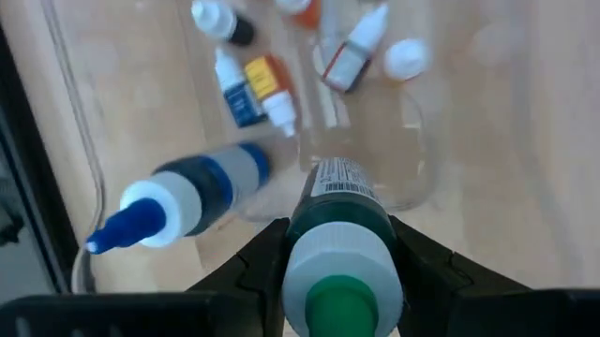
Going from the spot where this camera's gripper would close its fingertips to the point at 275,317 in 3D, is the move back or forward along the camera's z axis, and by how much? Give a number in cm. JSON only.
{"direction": "back", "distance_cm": 3.6}

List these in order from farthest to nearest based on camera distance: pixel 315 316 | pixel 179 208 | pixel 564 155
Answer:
pixel 564 155, pixel 179 208, pixel 315 316

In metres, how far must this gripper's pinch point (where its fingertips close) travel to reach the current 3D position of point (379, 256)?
0.040

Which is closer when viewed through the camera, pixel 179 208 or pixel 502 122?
pixel 179 208

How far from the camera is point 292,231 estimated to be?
0.089 metres

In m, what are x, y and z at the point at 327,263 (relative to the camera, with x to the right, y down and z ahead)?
(0.006, 0.021, 0.070)

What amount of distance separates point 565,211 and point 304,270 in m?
0.176

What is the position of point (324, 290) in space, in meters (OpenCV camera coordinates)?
(0.005, 0.026, 0.066)

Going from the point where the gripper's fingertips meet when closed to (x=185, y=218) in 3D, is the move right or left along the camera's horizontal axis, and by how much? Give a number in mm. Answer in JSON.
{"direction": "left", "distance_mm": 57}

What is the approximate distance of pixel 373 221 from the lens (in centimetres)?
8.6

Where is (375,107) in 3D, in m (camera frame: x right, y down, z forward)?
(0.043, -0.038, 0.178)

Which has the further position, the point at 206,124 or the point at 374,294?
the point at 206,124

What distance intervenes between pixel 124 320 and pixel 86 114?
242 millimetres

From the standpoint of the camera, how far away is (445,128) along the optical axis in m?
0.172

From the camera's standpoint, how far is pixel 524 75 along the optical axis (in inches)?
6.25

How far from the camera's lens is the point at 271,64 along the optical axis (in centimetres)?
17.7

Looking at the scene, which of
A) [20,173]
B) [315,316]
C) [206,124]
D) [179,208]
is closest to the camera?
[315,316]

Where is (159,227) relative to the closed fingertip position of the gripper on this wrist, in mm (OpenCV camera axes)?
(-63, 2, 2)

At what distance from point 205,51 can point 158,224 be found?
0.128m

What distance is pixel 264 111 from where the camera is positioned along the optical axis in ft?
0.598

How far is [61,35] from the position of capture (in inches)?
8.48

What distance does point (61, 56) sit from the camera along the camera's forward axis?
0.718 feet

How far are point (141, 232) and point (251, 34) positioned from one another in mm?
132

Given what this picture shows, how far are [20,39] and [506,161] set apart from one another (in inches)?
13.46

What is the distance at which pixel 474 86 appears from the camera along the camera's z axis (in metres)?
0.165

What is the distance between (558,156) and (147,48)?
25.7 cm

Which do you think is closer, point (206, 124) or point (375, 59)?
point (375, 59)
